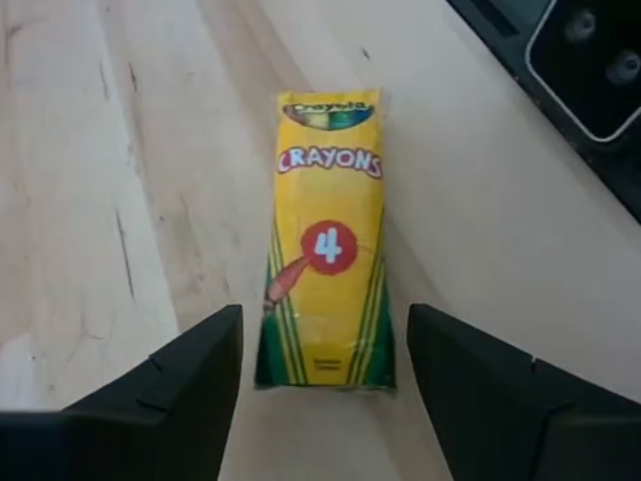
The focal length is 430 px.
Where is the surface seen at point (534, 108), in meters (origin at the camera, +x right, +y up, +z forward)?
(0.074, 0.046, 0.156)

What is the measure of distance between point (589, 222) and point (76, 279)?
0.530 ft

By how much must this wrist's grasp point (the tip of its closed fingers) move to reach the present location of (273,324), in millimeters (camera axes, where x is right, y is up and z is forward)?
(-13, 1, -11)

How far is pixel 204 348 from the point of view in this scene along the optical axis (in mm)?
77

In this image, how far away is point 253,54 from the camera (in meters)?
0.176

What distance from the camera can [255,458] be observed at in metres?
0.110

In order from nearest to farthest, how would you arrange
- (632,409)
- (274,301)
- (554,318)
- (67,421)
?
(67,421) < (632,409) < (274,301) < (554,318)

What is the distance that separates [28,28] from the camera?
19.2 centimetres

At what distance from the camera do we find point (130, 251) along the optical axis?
0.454 feet

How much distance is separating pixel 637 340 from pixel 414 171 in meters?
0.077

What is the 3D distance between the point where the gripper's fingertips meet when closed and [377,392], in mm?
25

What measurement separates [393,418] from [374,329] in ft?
0.096

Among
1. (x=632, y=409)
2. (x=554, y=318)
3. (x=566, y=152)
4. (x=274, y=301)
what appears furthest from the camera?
(x=566, y=152)

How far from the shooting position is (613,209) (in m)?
0.138

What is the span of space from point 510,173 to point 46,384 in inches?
6.22

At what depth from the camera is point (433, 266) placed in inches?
5.19

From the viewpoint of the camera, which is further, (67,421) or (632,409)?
(632,409)

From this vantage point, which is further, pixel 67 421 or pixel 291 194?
pixel 291 194

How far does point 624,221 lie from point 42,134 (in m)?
0.206

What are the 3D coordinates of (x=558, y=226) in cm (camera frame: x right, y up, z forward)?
(7.2, 0.4, 13.6)

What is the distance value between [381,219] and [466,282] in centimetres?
3.5

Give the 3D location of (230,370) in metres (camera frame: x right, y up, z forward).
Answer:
(-0.019, -0.027, 0.090)

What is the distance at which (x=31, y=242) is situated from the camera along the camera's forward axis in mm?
142

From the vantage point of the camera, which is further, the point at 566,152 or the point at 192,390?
the point at 566,152

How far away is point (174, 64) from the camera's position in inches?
6.92

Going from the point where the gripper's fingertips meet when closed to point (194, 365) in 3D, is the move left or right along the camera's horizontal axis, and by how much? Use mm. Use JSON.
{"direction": "left", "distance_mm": 23}

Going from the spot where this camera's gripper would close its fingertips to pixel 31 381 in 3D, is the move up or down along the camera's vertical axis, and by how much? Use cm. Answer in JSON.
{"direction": "down", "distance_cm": 2.2}
